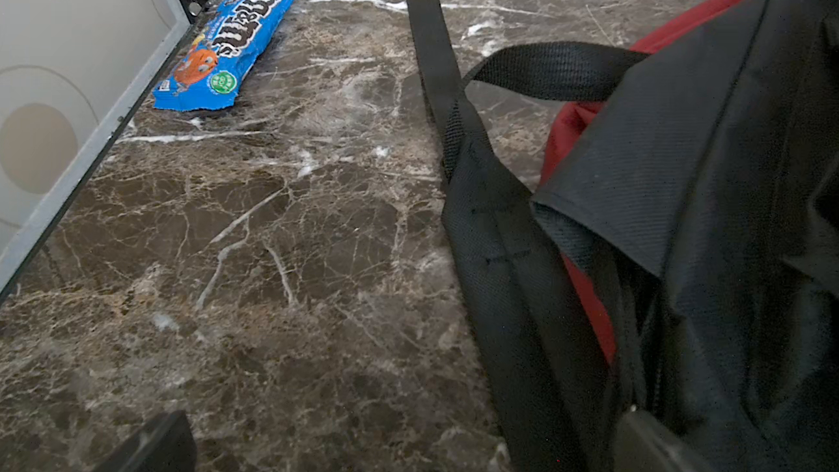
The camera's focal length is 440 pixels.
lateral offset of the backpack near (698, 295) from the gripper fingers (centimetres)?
8.6 cm right
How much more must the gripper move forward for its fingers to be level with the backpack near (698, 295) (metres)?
0.036 m
